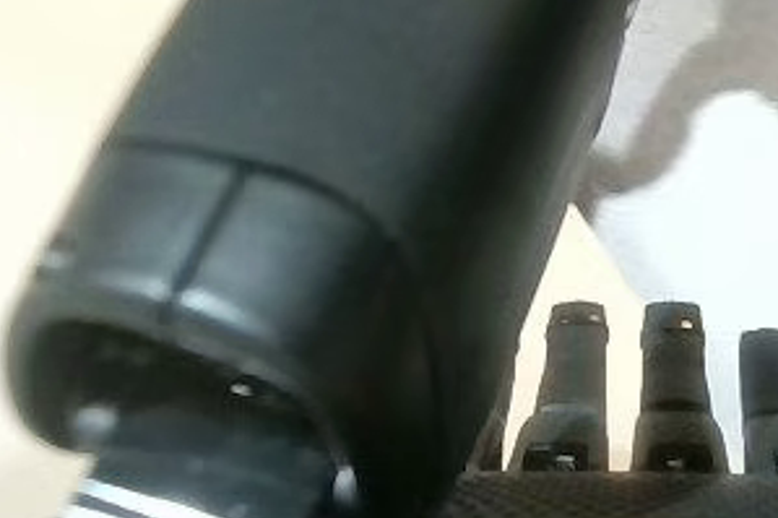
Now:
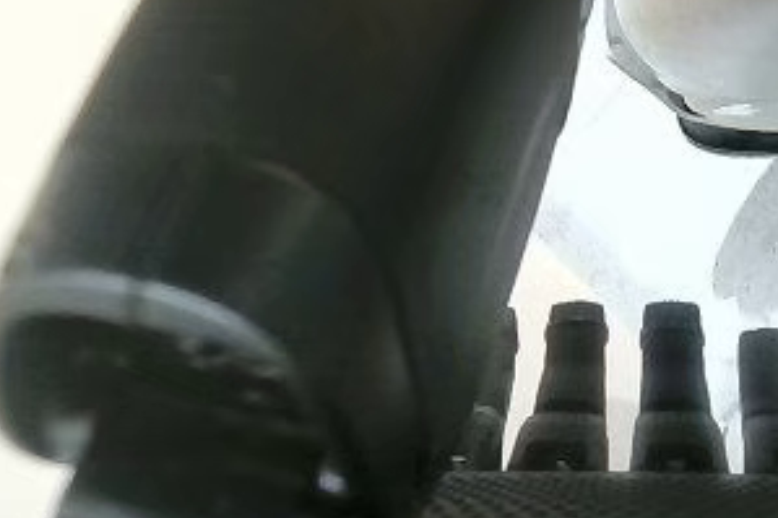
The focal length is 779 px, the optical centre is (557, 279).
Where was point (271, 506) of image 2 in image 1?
on the gripper
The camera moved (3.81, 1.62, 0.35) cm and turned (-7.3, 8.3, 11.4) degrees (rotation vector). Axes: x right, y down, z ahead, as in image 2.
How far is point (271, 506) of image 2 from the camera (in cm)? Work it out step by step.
Same point in image 1: it moves with the camera, so can't triangulate
Depth by eye ≈ 5.6 cm
